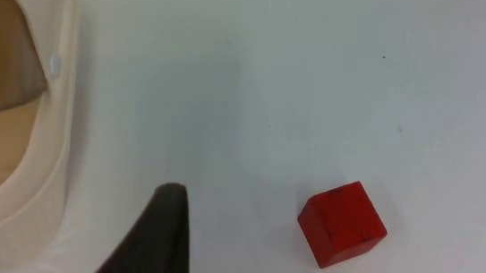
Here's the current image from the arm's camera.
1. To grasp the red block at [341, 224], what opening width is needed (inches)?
The red block at [341, 224]: about 2.7 in.
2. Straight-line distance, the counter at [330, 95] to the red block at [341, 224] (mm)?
Around 175 mm.
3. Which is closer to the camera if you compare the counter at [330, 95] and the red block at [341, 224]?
The red block sits closer.
